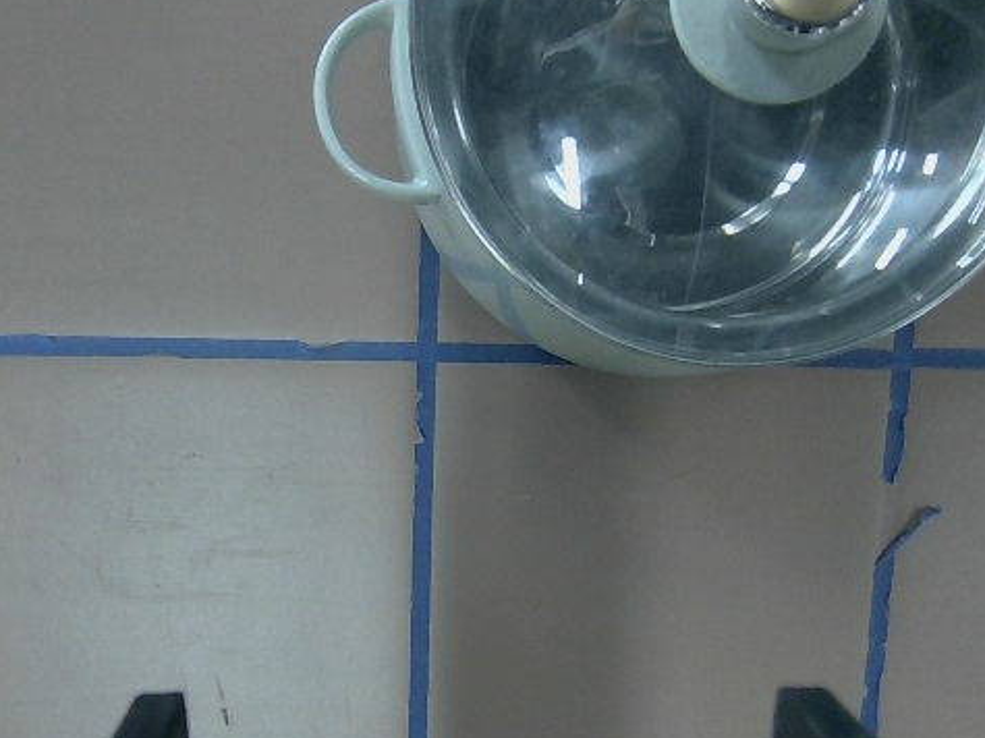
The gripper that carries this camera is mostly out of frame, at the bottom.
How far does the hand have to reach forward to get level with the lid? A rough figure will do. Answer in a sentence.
Counting only the direction the gripper points, the lid is ahead of the jaw tips by 286 mm.

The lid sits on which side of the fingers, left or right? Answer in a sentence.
To center on the lid, the arm must translate right.

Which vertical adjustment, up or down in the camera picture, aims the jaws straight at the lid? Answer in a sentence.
To aim directly at the lid, the end effector must shift, in its own camera frame, up.

